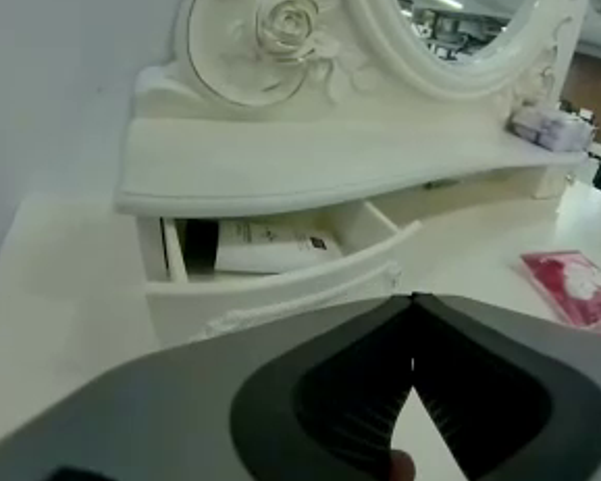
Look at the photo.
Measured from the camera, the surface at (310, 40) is twenty-five centimetres away.
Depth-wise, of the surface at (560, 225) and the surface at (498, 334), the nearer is the surface at (498, 334).
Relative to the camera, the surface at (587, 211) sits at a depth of forty-three centimetres.
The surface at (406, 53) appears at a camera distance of twenty-nine centimetres.
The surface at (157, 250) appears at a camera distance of twenty-three centimetres.
